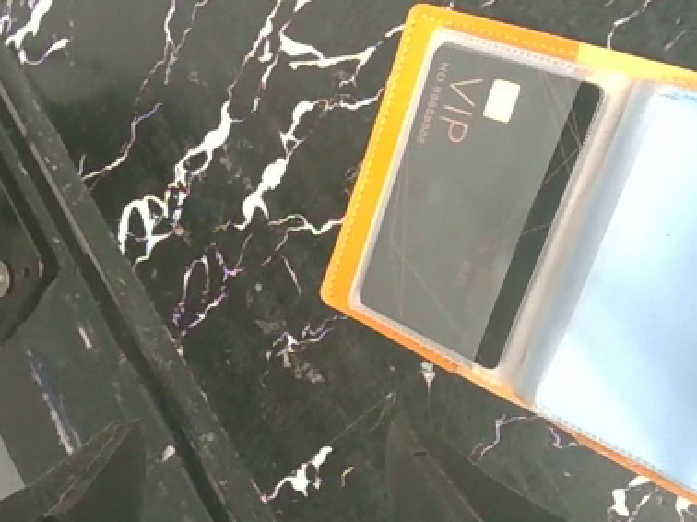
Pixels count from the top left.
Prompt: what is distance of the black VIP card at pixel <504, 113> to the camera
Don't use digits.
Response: Two hundred twenty-nine millimetres.

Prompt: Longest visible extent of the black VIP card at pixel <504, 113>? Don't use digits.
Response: Eighty-six millimetres.

